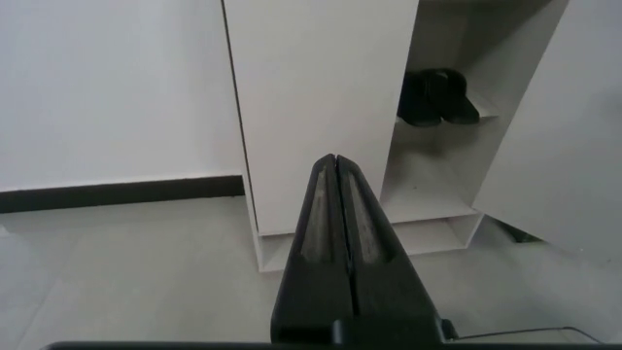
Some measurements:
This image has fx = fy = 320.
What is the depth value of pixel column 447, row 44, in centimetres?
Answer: about 77.1cm
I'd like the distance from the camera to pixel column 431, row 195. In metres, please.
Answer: about 0.765m
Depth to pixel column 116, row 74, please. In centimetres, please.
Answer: about 70.3cm
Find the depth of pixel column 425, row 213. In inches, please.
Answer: about 28.2in
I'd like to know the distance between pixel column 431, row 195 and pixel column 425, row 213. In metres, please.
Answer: about 0.070m
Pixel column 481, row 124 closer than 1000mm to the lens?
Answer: yes
